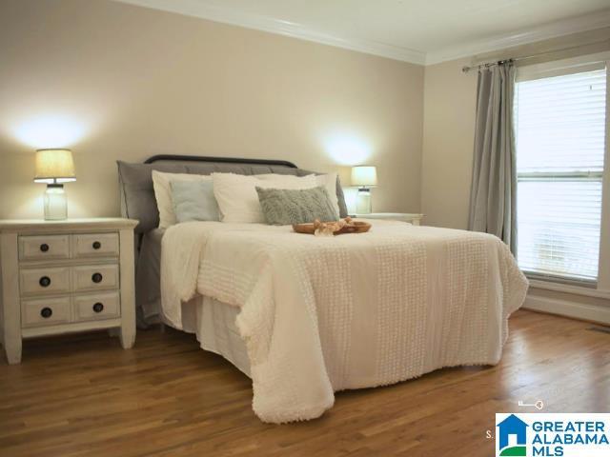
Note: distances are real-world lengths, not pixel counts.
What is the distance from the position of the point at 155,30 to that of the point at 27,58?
0.90 meters

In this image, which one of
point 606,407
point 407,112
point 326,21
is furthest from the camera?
point 407,112

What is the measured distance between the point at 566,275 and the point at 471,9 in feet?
7.38

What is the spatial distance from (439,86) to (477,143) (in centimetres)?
89

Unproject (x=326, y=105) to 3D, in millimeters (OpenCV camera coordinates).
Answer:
(195, -1121, 4863)

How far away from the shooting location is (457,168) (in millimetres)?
5258

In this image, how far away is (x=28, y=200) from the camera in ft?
11.4

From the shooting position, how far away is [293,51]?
15.1 ft

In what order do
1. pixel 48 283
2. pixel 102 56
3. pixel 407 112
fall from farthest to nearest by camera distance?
pixel 407 112 → pixel 102 56 → pixel 48 283

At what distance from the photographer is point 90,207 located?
3.70 m

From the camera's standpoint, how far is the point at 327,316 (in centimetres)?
237

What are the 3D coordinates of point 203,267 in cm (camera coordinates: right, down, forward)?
(-54, 21, 287)

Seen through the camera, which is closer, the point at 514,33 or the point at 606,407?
the point at 606,407

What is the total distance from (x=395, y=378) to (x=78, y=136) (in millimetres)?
2607

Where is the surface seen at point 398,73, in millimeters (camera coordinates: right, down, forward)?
(944, -1557, 5383)

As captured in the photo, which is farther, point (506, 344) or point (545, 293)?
point (545, 293)

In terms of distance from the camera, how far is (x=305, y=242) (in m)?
2.42

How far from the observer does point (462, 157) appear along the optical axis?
17.0 feet

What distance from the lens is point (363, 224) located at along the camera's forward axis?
3014 millimetres

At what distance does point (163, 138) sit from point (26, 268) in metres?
1.43

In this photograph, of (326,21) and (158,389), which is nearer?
(158,389)

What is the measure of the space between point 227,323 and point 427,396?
3.47 ft

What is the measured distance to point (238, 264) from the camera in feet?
8.23
